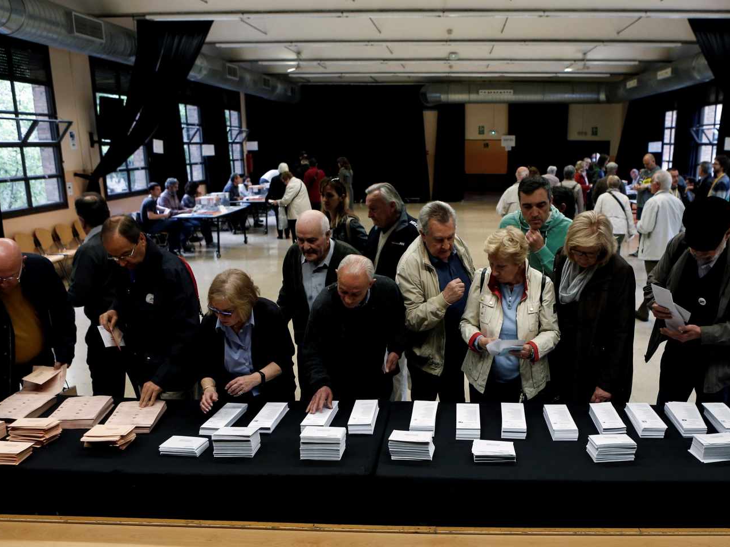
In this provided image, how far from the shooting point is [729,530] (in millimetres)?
1906

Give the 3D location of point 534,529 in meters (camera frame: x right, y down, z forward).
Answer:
(0.57, 0.86, 1.96)

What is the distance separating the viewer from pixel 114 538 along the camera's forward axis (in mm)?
1966

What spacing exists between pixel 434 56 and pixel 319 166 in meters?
7.89

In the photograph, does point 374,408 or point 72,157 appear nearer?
point 374,408

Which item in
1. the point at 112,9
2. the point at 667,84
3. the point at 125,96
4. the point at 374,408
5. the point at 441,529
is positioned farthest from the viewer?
the point at 667,84

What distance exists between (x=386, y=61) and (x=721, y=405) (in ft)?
37.3

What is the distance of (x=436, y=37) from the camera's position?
1019 cm

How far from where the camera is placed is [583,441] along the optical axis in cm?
220

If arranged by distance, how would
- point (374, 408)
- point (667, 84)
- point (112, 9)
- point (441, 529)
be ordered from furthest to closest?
point (667, 84) > point (112, 9) > point (374, 408) > point (441, 529)

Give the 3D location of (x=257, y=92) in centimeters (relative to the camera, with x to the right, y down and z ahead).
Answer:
(-264, -444, 1425)

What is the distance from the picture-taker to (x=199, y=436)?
90.9 inches

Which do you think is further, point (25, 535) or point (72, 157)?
point (72, 157)

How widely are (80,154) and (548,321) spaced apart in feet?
27.7

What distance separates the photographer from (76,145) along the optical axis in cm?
879

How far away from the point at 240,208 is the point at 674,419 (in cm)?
951

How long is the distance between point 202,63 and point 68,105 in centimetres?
264

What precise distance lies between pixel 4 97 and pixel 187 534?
756 centimetres

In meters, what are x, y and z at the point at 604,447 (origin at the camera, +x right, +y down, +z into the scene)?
(0.83, 0.61, 2.03)

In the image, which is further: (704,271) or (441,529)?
(704,271)

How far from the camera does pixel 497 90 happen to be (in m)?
16.7

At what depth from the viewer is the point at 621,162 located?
1707cm

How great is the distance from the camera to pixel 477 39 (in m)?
10.1
